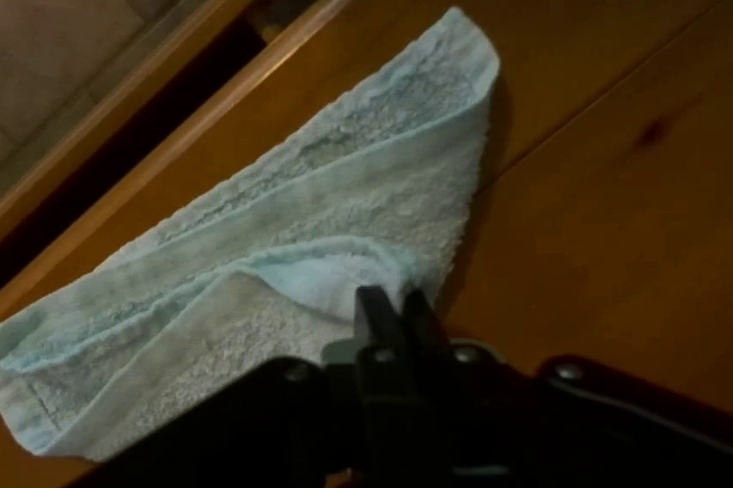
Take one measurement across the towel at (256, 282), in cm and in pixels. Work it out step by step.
Physical size ≈ 20.3 cm
Opposite edges: (23, 446), (487, 121)
Size in the image = √((487 − 23)² + (446 − 121)²) = 566 px
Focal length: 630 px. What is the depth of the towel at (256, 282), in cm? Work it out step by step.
Depth = focal length × physical size / size in the image = 630 × 20.3 / 566 = 22.6 cm
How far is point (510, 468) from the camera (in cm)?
9.5
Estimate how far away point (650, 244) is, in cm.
24.0
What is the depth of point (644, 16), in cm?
21.7
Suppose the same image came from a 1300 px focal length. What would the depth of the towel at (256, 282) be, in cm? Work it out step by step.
Depth = focal length × physical size / size in the image = 1300 × 20.3 / 566 = 46.6 cm
